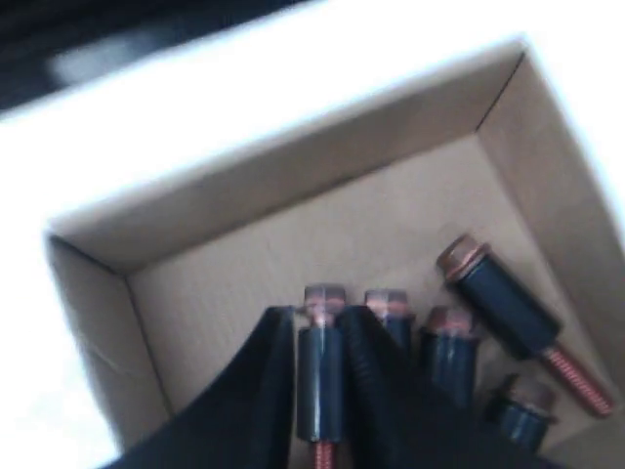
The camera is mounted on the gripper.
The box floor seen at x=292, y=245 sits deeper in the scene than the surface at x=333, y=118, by 0.035 m.
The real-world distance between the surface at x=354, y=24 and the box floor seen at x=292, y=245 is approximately 0.076 m.
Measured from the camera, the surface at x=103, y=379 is 0.126 m away.
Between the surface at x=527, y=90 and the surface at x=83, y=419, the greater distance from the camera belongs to the surface at x=527, y=90.
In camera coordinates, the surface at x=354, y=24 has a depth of 0.141 m.
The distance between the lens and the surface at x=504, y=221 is 0.177 m.
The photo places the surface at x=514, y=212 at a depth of 0.177 m.
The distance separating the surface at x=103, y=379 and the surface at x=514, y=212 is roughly 0.144 m.
